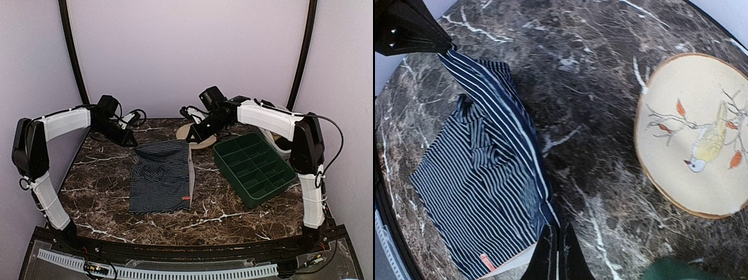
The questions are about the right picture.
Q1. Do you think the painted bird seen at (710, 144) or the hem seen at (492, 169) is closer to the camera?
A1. The painted bird

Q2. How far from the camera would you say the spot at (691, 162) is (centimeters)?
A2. About 19.4 cm

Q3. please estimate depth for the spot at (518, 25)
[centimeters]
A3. About 31.1 cm

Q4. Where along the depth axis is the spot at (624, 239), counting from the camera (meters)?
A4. About 0.208 m

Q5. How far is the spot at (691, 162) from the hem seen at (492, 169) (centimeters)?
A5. About 25.6 cm

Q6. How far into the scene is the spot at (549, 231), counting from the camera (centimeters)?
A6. About 9.1 cm

